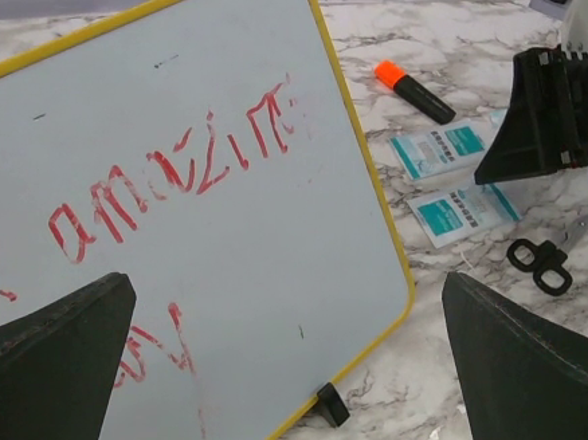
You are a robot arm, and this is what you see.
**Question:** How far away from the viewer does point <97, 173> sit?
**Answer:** about 10.5 inches

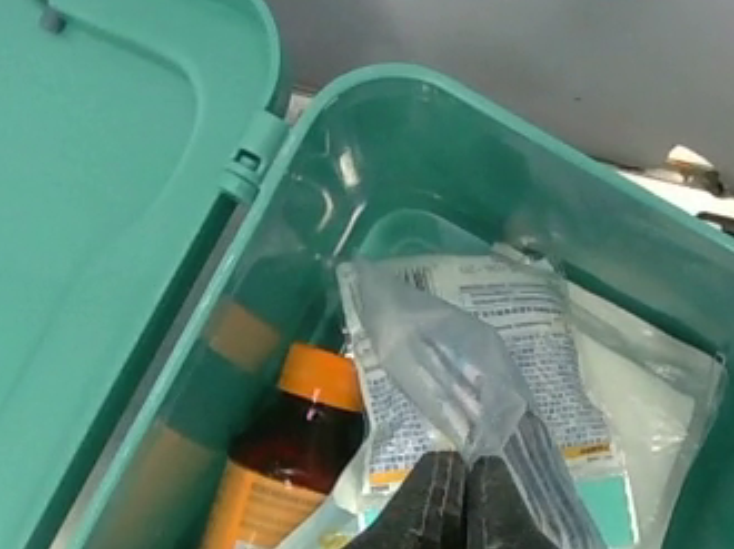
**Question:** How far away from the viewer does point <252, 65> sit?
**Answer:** about 8.2 inches

